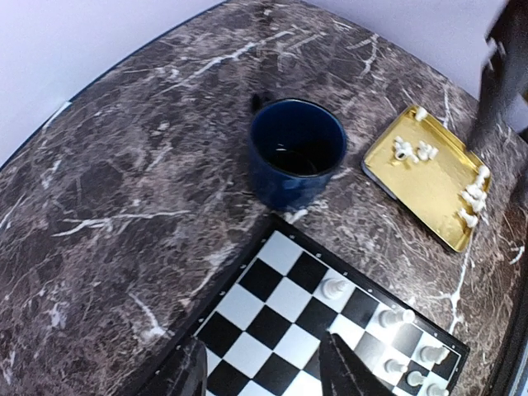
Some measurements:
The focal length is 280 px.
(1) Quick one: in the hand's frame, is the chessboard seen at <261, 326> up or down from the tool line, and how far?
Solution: Down by 11.2 cm.
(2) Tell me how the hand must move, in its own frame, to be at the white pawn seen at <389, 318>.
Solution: Right by 12.7 cm; down by 11.7 cm; forward by 11.1 cm.
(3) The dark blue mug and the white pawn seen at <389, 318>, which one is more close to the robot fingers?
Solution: The white pawn.
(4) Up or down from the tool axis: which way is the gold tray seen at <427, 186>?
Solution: Down.
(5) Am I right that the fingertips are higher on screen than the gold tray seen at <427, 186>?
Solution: No.
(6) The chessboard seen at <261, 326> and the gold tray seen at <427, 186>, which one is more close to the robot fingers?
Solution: The chessboard.
